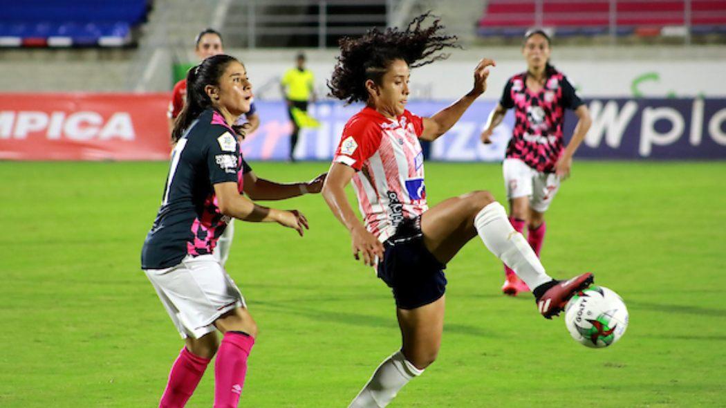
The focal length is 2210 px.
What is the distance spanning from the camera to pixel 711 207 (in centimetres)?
3105

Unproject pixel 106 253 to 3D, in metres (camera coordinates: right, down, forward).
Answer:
(-2.78, 0.53, 23.91)

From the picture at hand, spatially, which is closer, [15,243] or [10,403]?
[10,403]

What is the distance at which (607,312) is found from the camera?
9852 millimetres

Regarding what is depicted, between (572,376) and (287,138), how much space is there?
35839 mm

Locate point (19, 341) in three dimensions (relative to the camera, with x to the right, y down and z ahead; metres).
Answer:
(-2.36, 0.95, 15.20)

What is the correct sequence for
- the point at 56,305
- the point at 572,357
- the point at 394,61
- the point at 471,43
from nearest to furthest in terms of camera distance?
1. the point at 394,61
2. the point at 572,357
3. the point at 56,305
4. the point at 471,43

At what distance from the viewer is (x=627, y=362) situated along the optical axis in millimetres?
14000

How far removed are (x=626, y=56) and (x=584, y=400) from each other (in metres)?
42.2

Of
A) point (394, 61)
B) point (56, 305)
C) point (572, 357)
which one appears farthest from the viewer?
point (56, 305)

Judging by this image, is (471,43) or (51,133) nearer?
(51,133)

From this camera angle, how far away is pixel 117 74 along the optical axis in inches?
2318

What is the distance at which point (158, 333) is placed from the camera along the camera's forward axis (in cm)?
1591

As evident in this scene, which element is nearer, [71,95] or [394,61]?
[394,61]

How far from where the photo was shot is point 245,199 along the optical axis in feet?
32.5

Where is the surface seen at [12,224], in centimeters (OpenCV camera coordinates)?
(-452, 26, 2852)

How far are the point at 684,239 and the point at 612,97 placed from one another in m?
21.8

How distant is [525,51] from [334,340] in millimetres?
5286

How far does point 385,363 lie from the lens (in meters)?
10.7

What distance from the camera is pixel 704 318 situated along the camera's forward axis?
1673 cm

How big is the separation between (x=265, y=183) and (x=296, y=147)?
1462 inches

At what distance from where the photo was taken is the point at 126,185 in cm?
3809

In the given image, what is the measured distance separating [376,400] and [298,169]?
32.7m
